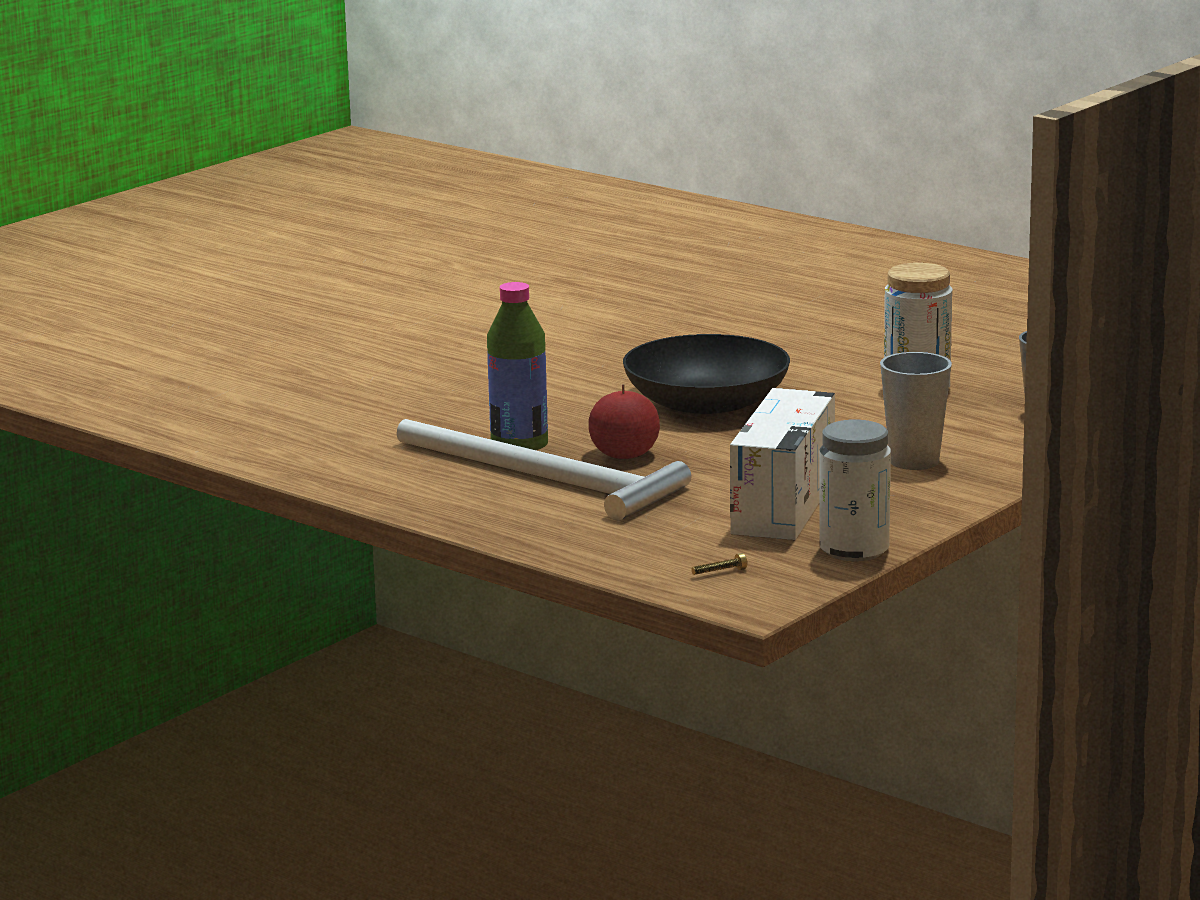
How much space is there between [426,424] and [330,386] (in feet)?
0.77

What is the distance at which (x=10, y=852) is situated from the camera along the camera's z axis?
3.98 m

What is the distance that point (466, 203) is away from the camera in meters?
3.98

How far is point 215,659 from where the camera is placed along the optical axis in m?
4.41

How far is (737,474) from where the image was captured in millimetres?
2836

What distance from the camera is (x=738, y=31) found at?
3.88 metres

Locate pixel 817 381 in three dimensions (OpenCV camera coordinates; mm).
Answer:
(238, -75, 3273)

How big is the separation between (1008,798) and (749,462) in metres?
1.27

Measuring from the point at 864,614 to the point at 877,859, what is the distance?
333 mm

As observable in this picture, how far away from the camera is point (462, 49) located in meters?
4.21

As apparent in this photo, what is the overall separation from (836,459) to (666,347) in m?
0.55

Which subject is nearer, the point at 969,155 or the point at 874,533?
the point at 874,533

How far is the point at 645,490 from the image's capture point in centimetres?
291.5

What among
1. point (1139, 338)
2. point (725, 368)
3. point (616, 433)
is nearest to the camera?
point (1139, 338)

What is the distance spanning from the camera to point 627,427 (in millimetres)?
3021

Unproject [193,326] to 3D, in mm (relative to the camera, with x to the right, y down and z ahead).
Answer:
(-476, -145, 3505)

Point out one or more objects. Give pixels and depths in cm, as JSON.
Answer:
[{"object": "bottle", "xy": [517, 372], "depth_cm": 305.3}, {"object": "hammer", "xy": [554, 467], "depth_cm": 298.8}]
